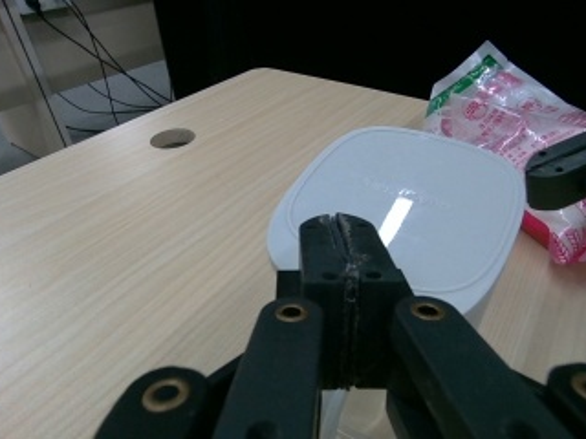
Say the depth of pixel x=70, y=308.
10.2 inches
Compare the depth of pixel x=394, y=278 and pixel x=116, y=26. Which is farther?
Pixel x=116, y=26
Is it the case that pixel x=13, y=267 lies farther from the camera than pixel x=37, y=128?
No
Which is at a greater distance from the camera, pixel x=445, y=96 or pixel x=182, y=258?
Pixel x=445, y=96
